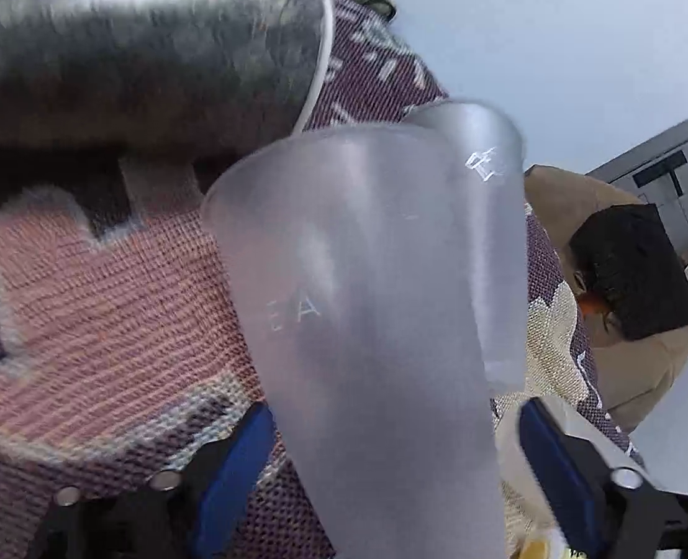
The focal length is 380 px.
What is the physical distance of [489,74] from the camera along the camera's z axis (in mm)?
1280

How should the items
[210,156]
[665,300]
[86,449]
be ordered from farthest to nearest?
[665,300]
[210,156]
[86,449]

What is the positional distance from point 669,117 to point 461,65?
33.50 inches

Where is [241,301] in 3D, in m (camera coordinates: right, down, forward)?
(-0.030, 0.006, 0.107)

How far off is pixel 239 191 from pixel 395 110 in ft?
0.657

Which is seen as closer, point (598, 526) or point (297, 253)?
point (598, 526)

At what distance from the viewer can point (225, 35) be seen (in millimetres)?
95

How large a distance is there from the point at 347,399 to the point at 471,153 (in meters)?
0.146

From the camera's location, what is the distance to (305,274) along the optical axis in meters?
0.094

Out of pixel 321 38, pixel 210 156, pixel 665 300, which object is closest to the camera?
pixel 321 38

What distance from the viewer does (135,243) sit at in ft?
0.405

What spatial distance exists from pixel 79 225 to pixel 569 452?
0.542 ft

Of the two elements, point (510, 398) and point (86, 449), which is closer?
point (86, 449)

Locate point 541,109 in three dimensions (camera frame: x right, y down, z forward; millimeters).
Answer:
(728, -665, 1211)

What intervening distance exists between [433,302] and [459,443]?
0.131 feet

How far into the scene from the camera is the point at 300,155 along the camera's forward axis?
9.3 cm

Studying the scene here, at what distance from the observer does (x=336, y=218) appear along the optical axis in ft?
0.304

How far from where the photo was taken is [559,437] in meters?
0.082

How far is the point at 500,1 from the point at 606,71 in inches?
19.58

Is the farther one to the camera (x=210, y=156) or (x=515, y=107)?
(x=515, y=107)

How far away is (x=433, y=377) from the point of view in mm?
94

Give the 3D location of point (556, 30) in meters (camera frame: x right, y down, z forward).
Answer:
(0.755, -0.964, 1.047)

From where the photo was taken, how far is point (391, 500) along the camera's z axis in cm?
9.0
